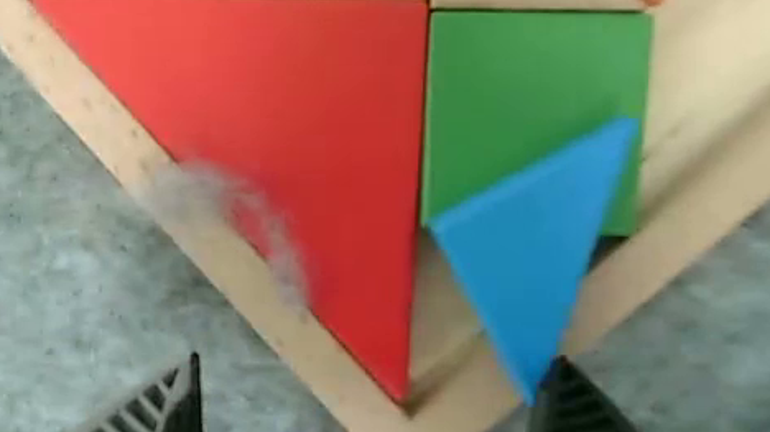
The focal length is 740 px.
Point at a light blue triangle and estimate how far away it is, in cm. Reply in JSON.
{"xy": [519, 242], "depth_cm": 11.7}
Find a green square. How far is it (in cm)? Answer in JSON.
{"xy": [522, 81], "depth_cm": 12.2}
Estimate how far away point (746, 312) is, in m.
0.133
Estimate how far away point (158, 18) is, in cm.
12.7
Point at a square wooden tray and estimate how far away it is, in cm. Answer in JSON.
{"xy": [731, 117], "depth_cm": 12.7}
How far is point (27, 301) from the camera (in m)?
0.145
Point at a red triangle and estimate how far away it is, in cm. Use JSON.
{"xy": [295, 94], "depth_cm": 12.6}
